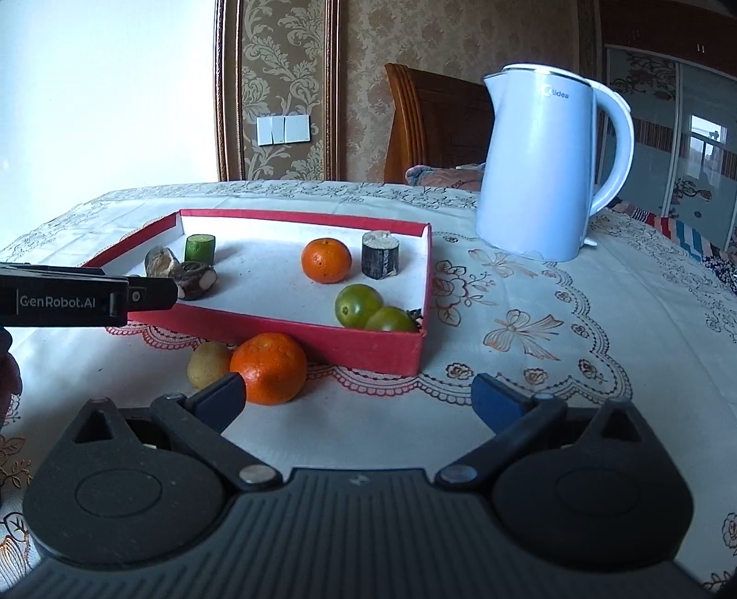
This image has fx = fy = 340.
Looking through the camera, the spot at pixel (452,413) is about eighteen centimetres away.
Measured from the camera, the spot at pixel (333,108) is one hundred three centimetres away.
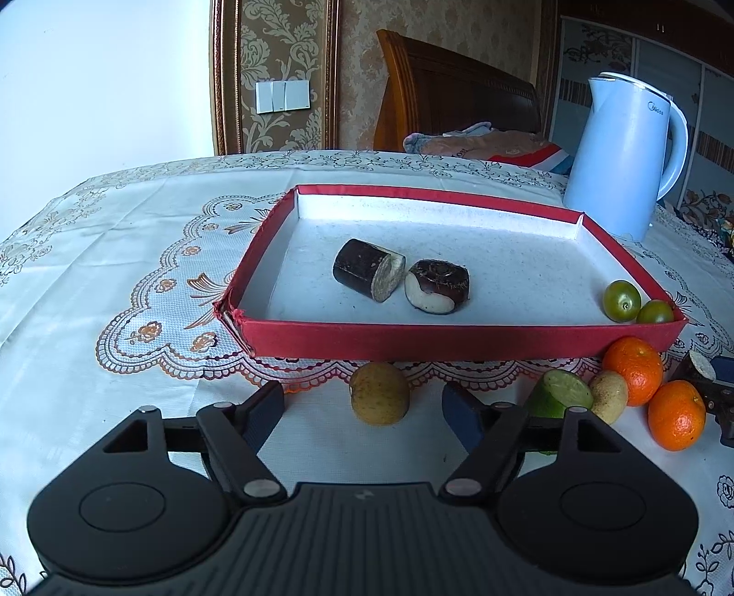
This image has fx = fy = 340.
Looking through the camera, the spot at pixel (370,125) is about one hundred sixteen centimetres away.
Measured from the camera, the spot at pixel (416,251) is twenty-nine centimetres away.
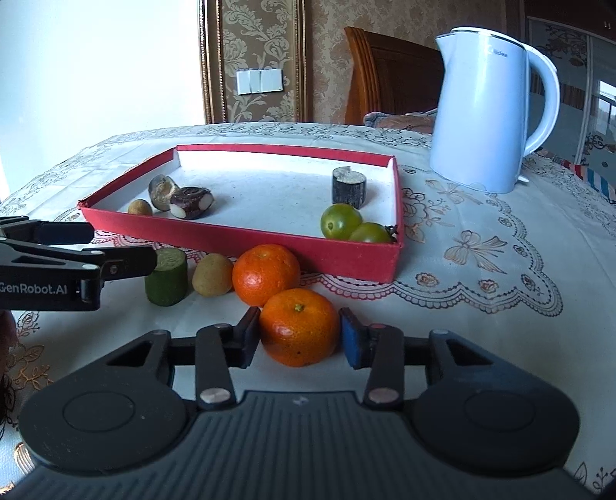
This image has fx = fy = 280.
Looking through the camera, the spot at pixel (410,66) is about one hundred seventeen centimetres away.
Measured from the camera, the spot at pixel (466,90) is thirty centimetres away.
